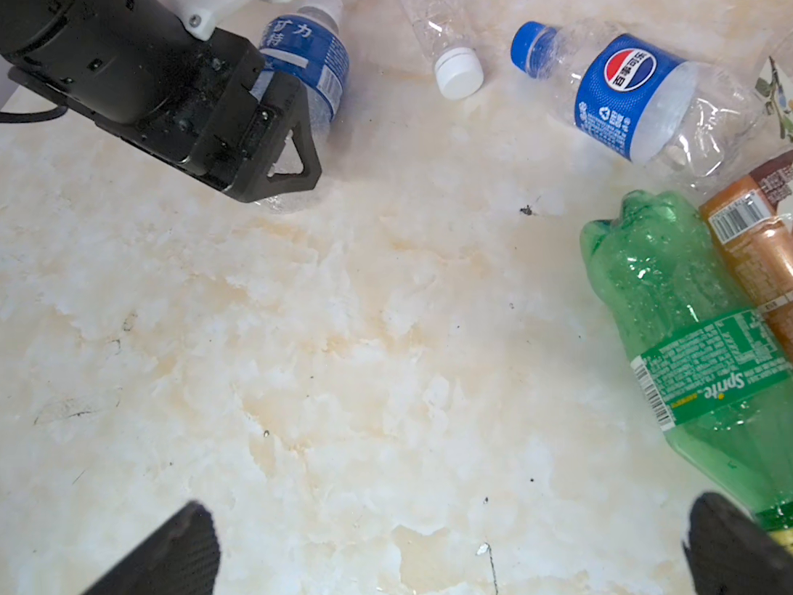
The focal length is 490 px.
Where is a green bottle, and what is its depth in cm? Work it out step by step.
Location: (714, 373)
Opposite edges: (661, 426), (781, 352)
Span in the image = √((781 - 661)² + (426 - 352)²) = 141 px
Real span ≈ 5.7 cm
Distance from the camera = focal length · real span / span in the image = 490 · 5.7 / 141 = 19.8 cm
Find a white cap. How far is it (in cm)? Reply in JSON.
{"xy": [458, 65], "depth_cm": 33.1}
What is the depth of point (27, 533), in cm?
31.3
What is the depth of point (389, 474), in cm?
27.5
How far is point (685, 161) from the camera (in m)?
0.254
